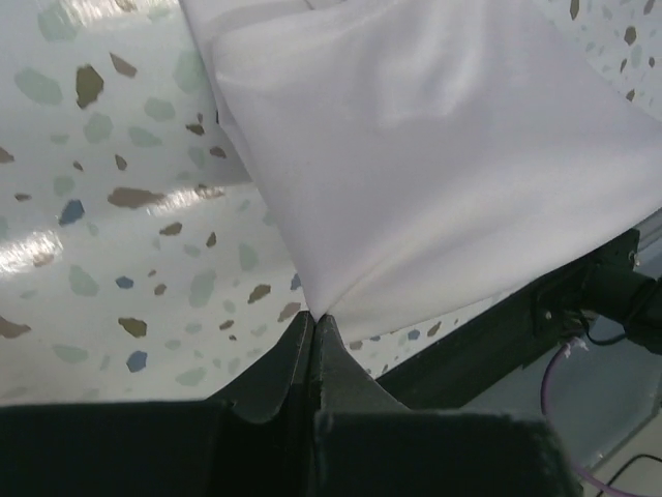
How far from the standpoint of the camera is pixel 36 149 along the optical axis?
196 millimetres

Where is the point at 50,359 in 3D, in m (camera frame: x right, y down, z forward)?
(-0.168, 0.063, 0.233)

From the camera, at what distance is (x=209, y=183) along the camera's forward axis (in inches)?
9.56

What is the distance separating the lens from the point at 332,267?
0.494ft

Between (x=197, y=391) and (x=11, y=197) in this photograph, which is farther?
(x=197, y=391)

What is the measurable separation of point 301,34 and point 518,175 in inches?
5.66

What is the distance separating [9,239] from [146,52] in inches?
4.65

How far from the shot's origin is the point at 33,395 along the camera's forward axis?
0.772ft

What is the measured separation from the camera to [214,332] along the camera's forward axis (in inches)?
11.03

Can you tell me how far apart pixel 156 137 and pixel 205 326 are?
127 mm

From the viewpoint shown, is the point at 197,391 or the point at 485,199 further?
the point at 197,391

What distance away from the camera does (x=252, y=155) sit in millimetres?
218

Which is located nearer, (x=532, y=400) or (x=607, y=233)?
(x=607, y=233)

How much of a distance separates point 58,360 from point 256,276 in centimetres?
12.6

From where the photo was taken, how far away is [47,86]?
189 millimetres

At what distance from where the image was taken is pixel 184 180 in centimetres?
23.5

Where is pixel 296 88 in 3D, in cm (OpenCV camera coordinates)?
(-2.3, -9.2, 22.6)

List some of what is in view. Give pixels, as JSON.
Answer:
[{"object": "white t-shirt", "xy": [434, 155]}]
